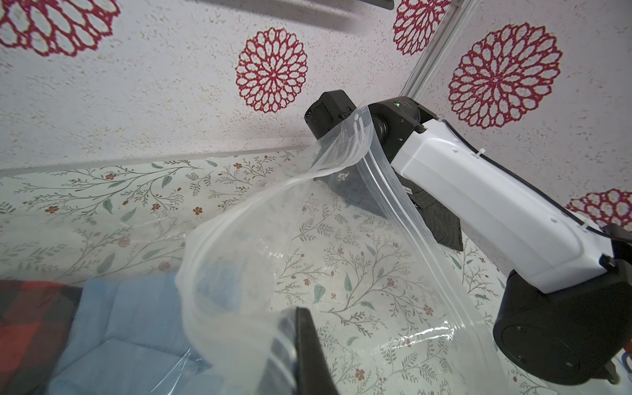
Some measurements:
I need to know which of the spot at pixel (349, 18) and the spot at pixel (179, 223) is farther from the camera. The spot at pixel (349, 18)
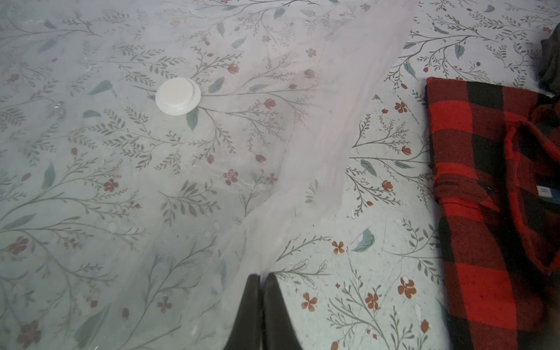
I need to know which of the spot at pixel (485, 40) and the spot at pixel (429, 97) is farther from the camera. The spot at pixel (485, 40)
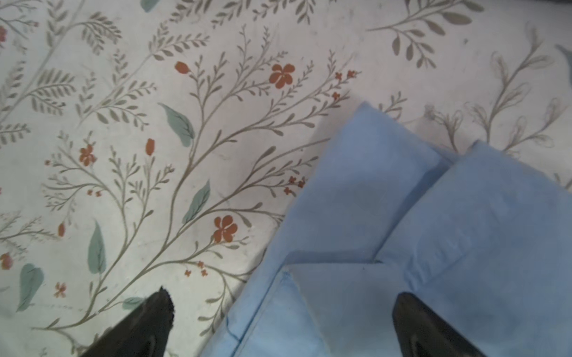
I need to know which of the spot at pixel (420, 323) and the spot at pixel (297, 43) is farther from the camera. The spot at pixel (297, 43)
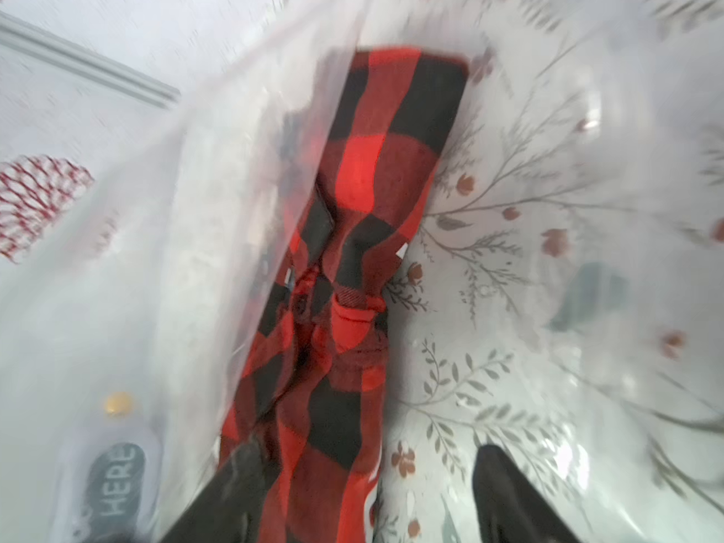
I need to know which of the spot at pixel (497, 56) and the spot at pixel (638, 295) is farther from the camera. The spot at pixel (497, 56)
